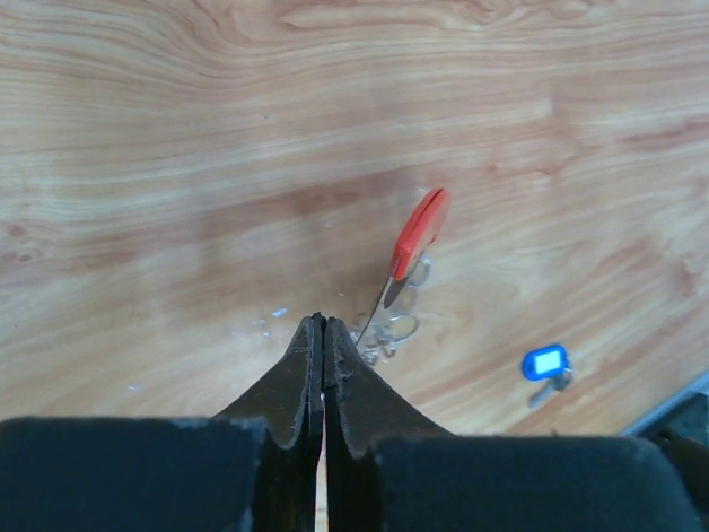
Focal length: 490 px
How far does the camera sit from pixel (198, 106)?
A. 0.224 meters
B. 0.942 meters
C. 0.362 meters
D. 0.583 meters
A. 0.224 meters

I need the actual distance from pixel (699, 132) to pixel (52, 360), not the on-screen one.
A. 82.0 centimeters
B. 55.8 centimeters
B. 55.8 centimeters

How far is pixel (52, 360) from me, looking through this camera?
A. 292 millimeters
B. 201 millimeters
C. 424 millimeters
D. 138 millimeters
B. 201 millimeters

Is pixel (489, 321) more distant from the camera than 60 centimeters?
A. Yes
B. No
B. No

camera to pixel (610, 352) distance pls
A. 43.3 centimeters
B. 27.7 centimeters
A. 43.3 centimeters

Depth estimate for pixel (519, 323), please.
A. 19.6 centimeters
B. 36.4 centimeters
B. 36.4 centimeters

